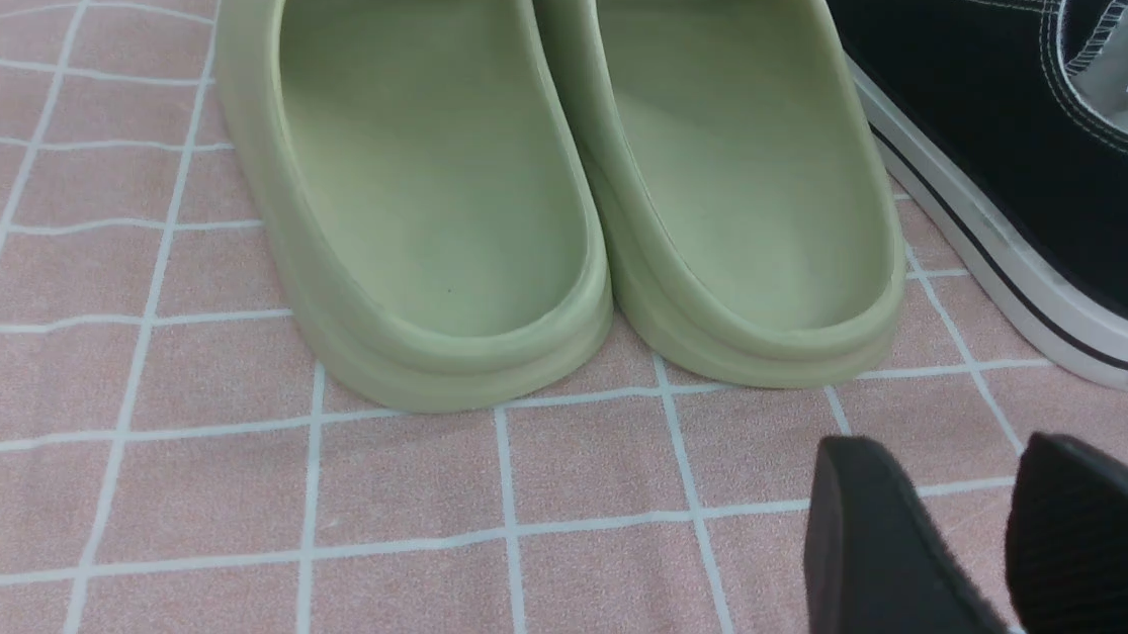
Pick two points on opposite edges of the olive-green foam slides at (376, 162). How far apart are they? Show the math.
Actual size: about 9.8 cm
Opposite edges: (253, 198), (561, 109)
Size in the image = sqrt((561 - 253)^2 + (198 - 109)^2) = 321 px
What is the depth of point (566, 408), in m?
0.280
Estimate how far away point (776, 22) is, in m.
0.348
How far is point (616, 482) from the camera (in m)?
0.262
